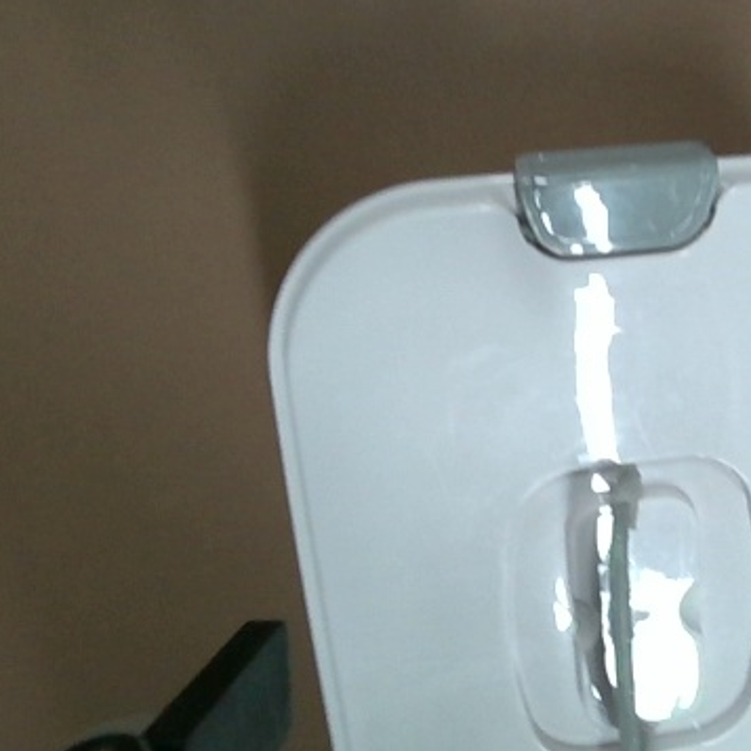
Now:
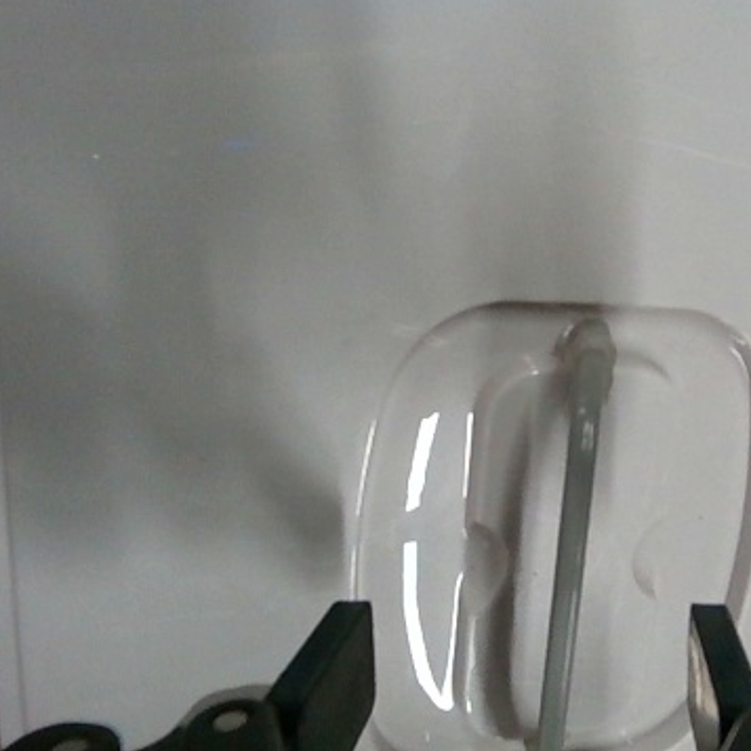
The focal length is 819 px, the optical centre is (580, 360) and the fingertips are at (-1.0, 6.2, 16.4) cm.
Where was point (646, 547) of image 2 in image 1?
[689, 602]
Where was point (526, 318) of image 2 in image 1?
[589, 477]
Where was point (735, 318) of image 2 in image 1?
[721, 456]
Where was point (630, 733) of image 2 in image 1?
[698, 722]
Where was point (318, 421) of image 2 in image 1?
[475, 553]
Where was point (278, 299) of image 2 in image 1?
[444, 491]
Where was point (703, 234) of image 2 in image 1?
[691, 411]
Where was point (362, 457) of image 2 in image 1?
[503, 570]
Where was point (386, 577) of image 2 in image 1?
[529, 636]
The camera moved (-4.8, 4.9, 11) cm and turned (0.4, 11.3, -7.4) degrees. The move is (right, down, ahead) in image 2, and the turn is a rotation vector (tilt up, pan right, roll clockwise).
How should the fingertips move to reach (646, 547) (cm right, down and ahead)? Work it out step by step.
In image 1: (689, 602)
Lens distortion: small
Without the rotation = (689, 602) rotated by (-0.4, -11.3, 7.4) degrees = (495, 609)
Shift in x = 495 - 646 = -151 px
Pixels from centre = 495 - 580 = -85 px
Depth = (focal length · move right - pixels from centre · move ahead) / shift = (819 · (-4.8) - (-85) · 11) / (-151) = (-3931.2 - (-935)) / (-151) = -2996.2 / (-151) = 19.8 cm
Right of the camera = (x - centre x) · depth / focal length = (646 - 580) · 19.8 / 819 = 1.6 cm
Down from the camera = (y - centre y) · depth / focal length = (547 - 360) · 19.8 / 819 = 4.5 cm
From the fingertips = (right, down, depth) - fingertips = (1.6, 4.5, 19.8) - (-1.0, 6.2, 16.4) = (2.6, -1.7, 3.4) cm
Between the fingers? no
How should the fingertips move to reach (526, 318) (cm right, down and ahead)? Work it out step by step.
In image 1: (589, 477)
Lens distortion: small
Without the rotation = (589, 477) rotated by (-0.4, -11.3, 7.4) degrees = (410, 475)
Shift in y = 475 - 318 = 157 px
Pixels from centre = 475 - 360 = 115 px
Depth = (focal length · move down - pixels from centre · move ahead) / shift = (819 · 4.9 - 115 · 11) / 157 = (4013.1 - 1265) / 157 = 2748.1 / 157 = 17.5 cm
Right of the camera = (x - centre x) · depth / focal length = (526 - 580) · 17.5 / 819 = -1.2 cm
Down from the camera = (y - centre y) · depth / focal length = (318 - 360) · 17.5 / 819 = -0.9 cm
From the fingertips = (right, down, depth) - fingertips = (-1.2, -0.9, 17.5) - (-1.0, 6.2, 16.4) = (-0.2, -7.1, 1.1) cm
Between the fingers? no
